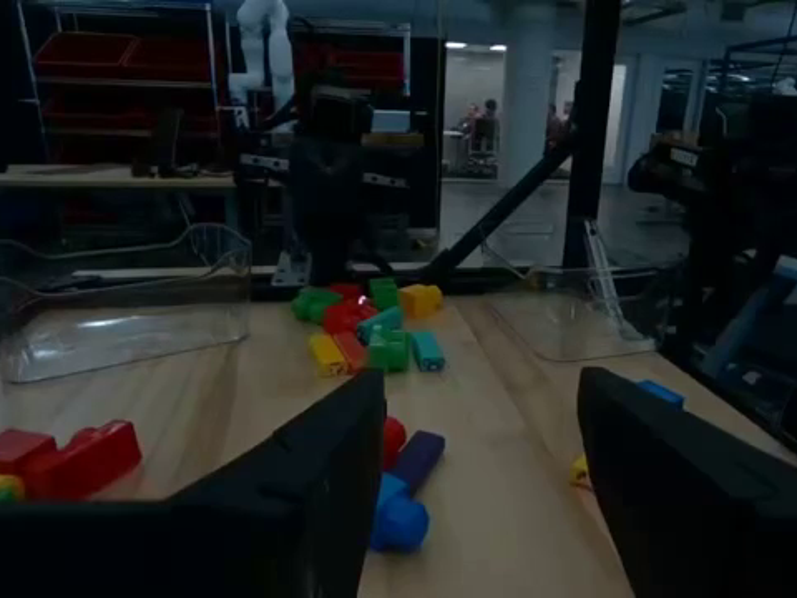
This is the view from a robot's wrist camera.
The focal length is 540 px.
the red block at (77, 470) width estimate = 3.7 cm
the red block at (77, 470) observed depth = 34.7 cm
